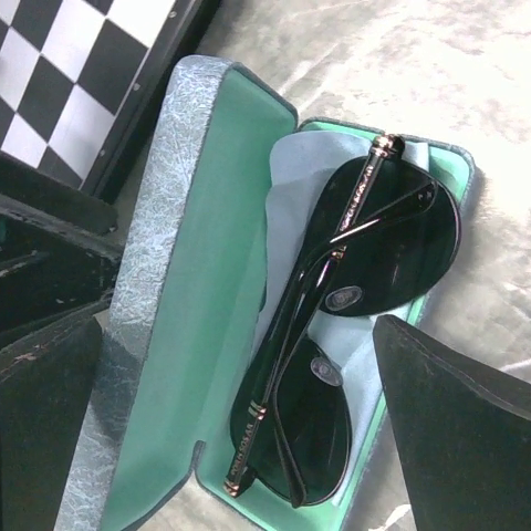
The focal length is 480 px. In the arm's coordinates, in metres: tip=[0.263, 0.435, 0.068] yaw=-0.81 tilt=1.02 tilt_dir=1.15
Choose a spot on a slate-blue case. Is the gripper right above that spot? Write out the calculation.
Slate-blue case: at (190, 288)
Spot straight below the gripper: (281, 317)
Gap right in the image ~ -0.009 m
Gap up in the image ~ 0.011 m
Image right, in the arm's axes = (cos(yaw), sin(yaw)) = (cos(-0.81), sin(-0.81)) = (0.689, -0.724)
Image up, in the arm's axes = (-sin(yaw), cos(yaw)) = (0.724, 0.689)
Move = gap right * image right + gap up * image up = -0.009 * (0.689, -0.724) + 0.011 * (0.724, 0.689) = (0.002, 0.014) m
New position = tip + move = (0.263, 0.435) + (0.002, 0.014) = (0.265, 0.449) m
Distance to move = sqrt(0.002**2 + 0.014**2) = 0.014 m
Lined up (within 0.02 m)? 0.014 < 0.02, so yes
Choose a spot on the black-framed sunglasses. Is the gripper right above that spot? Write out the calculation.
Black-framed sunglasses: at (384, 250)
Spot straight below the gripper: (281, 317)
Gap right in the image ~ 0.034 m
Gap up in the image ~ 0.024 m
Image right, in the arm's axes = (cos(yaw), sin(yaw)) = (cos(-0.81), sin(-0.81)) = (0.689, -0.724)
Image up, in the arm's axes = (-sin(yaw), cos(yaw)) = (0.724, 0.689)
Move = gap right * image right + gap up * image up = 0.034 * (0.689, -0.724) + 0.024 * (0.724, 0.689) = (0.041, -0.008) m
New position = tip + move = (0.263, 0.435) + (0.041, -0.008) = (0.304, 0.427) m
Distance to move = sqrt(0.041**2 + (-0.008)**2) = 0.042 m
Lined up (within 0.02 m)? 0.042 >= 0.02, so no
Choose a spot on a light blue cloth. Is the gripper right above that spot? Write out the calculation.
Light blue cloth: at (295, 166)
Spot straight below the gripper: (281, 317)
Gap right in the image ~ 0.009 m
Gap up in the image ~ 0.053 m
Image right, in the arm's axes = (cos(yaw), sin(yaw)) = (cos(-0.81), sin(-0.81)) = (0.689, -0.724)
Image up, in the arm's axes = (-sin(yaw), cos(yaw)) = (0.724, 0.689)
Move = gap right * image right + gap up * image up = 0.009 * (0.689, -0.724) + 0.053 * (0.724, 0.689) = (0.045, 0.030) m
New position = tip + move = (0.263, 0.435) + (0.045, 0.030) = (0.308, 0.465) m
Distance to move = sqrt(0.045**2 + 0.030**2) = 0.054 m
Lined up (within 0.02 m)? 0.054 >= 0.02, so no
